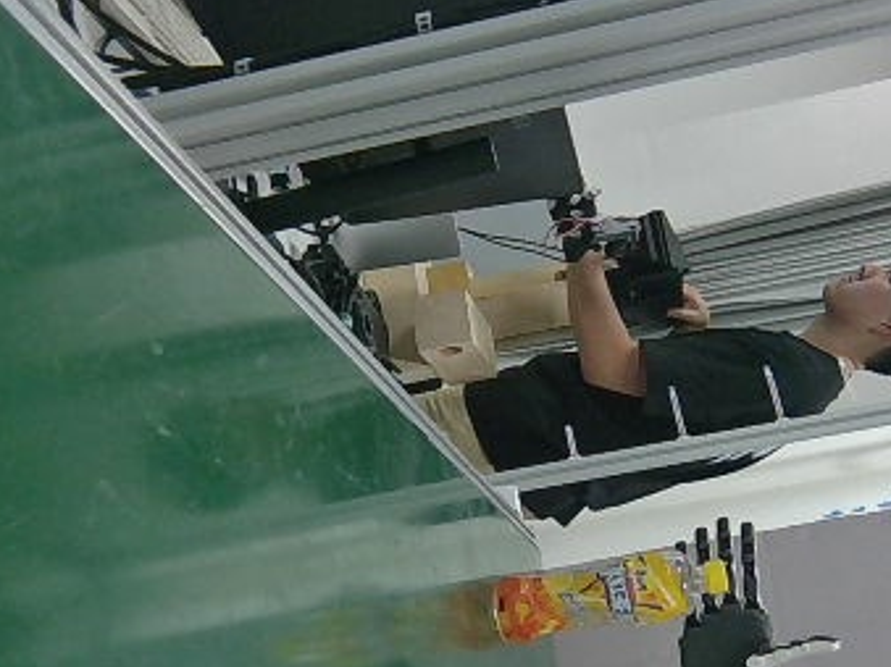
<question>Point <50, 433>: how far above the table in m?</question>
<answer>0.000 metres</answer>
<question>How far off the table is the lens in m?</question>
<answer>0.177 metres</answer>
